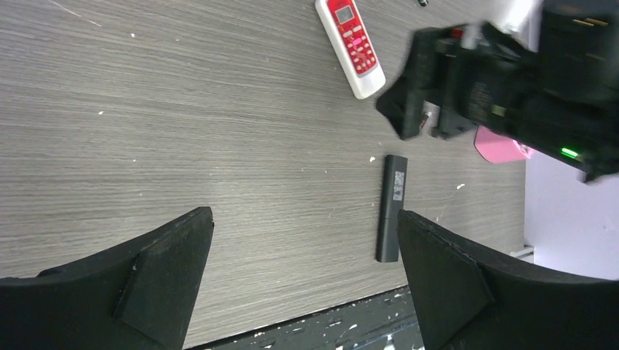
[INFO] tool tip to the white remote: 30.4 cm
